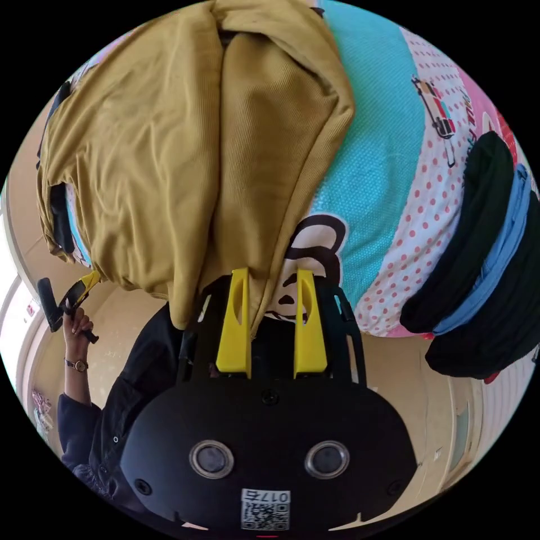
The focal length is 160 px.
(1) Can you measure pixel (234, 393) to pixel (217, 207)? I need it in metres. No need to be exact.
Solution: 0.14 m
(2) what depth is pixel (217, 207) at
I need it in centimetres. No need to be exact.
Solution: 14 cm
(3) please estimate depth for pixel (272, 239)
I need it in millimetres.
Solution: 157 mm
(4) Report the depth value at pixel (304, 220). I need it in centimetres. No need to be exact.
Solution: 16 cm
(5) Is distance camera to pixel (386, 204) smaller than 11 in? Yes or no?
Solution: Yes
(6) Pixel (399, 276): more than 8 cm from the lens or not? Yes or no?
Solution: Yes
